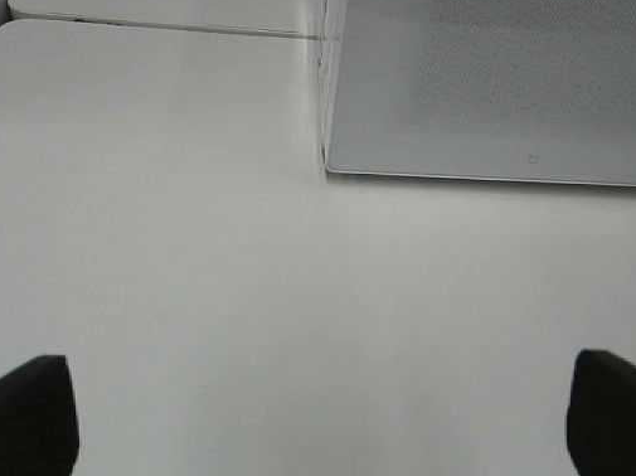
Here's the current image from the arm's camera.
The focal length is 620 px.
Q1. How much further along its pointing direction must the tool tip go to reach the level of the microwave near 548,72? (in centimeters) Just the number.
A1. 32.7

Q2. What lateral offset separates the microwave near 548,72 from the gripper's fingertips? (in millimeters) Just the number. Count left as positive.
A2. -154

